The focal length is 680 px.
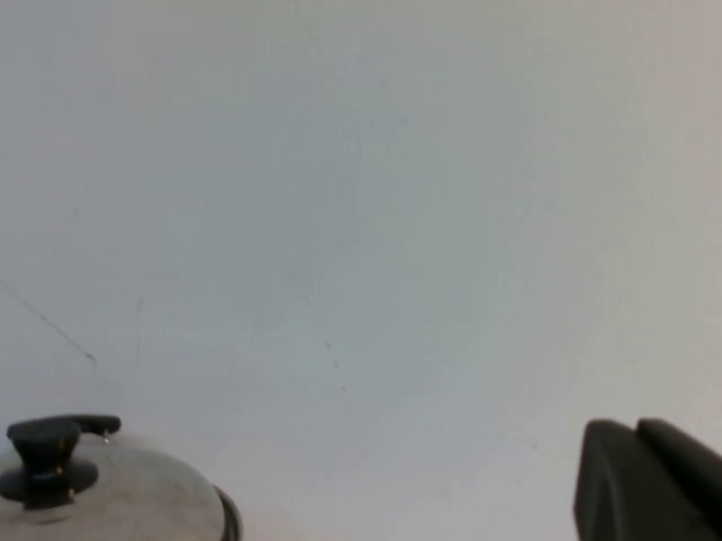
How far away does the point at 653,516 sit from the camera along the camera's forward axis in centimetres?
8.5

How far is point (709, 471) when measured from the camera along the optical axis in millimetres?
96

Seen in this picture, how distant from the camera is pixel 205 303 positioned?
0.535 metres

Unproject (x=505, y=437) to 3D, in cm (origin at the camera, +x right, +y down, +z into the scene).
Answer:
(12.2, 12.7, 56.9)

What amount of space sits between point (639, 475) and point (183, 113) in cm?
46.8

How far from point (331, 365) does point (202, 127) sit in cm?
20.8

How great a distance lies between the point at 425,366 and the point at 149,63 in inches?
12.20

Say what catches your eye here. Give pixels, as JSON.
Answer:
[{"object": "lid", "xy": [125, 496]}]

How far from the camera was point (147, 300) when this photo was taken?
531mm

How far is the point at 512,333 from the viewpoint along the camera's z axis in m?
0.551

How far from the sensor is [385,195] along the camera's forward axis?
52.2 centimetres

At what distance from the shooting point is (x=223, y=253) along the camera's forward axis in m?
0.528

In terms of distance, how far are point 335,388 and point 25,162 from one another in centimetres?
28.6

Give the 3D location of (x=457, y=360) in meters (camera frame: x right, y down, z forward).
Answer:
(0.080, 0.061, 0.554)

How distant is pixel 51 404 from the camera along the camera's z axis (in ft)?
1.770
